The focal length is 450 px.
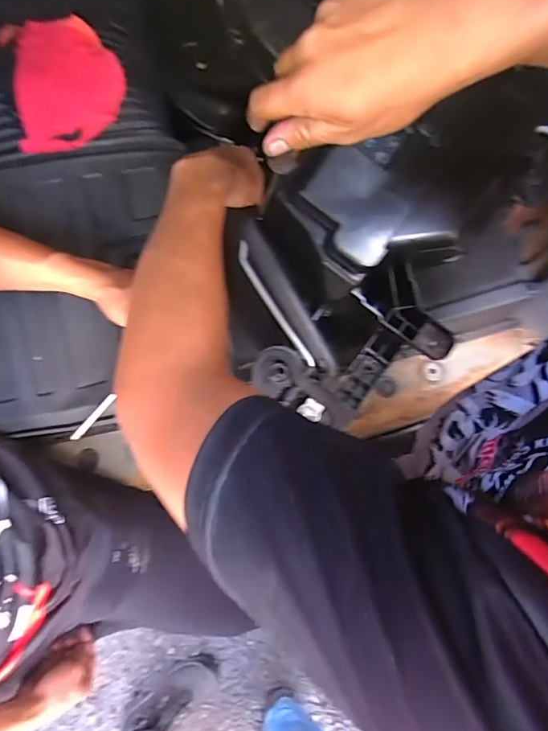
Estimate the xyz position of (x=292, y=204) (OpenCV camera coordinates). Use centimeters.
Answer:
(1.6, -16.7, 47.1)

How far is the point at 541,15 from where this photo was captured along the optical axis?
27.1 cm

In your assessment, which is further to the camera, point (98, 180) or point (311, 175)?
point (98, 180)

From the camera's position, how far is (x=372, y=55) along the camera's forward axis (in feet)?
0.910

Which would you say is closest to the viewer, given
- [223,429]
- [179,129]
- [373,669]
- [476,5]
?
[373,669]

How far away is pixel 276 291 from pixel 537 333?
0.435m

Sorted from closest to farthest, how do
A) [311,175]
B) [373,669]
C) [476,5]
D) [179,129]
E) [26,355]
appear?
[373,669] < [476,5] < [311,175] < [26,355] < [179,129]

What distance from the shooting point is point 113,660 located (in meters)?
1.234

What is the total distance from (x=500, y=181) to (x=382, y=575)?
47.9cm

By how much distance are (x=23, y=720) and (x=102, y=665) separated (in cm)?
81.9

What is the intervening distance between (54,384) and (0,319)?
0.096 m

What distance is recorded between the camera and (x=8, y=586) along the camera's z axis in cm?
47.0

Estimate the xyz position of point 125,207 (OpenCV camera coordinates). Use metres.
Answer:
(-0.182, -0.192, 0.533)

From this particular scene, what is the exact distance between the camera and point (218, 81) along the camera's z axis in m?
0.639

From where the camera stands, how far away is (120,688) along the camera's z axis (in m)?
1.212

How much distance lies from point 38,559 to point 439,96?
554 mm

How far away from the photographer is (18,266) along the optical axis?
1.425 ft

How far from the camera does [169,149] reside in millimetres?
568

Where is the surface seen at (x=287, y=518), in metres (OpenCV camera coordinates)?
(0.004, 0.058, 0.176)

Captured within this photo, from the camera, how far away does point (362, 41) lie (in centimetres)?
27.7

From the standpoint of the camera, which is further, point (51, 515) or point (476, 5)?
point (51, 515)

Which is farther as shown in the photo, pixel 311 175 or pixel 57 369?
pixel 57 369

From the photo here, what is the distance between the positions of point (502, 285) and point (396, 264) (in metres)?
0.201
